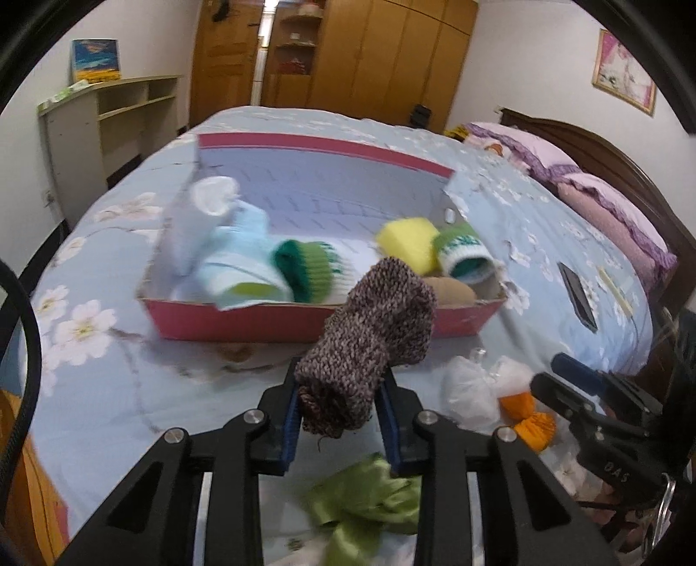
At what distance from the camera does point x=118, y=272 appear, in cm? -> approximately 17.9 cm
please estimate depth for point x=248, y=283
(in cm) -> approximately 14.2 cm
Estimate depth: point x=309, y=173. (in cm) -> approximately 25.1 cm
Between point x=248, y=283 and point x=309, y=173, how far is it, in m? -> approximately 0.163 m
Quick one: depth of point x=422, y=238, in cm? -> approximately 25.1 cm
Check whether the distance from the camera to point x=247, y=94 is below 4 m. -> yes
